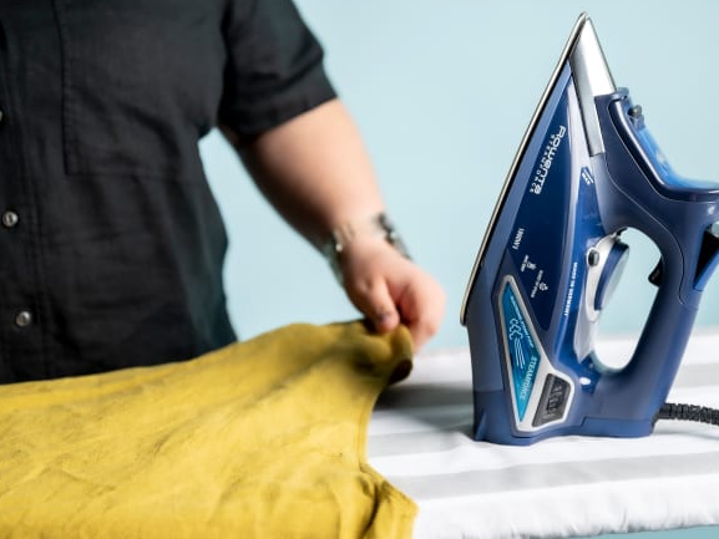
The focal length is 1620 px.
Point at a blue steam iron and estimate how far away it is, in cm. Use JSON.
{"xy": [583, 264], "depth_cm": 113.6}
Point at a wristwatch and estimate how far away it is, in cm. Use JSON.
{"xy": [360, 230], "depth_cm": 141.9}
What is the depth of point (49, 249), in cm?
134.4
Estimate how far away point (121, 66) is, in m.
1.353
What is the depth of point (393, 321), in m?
1.320
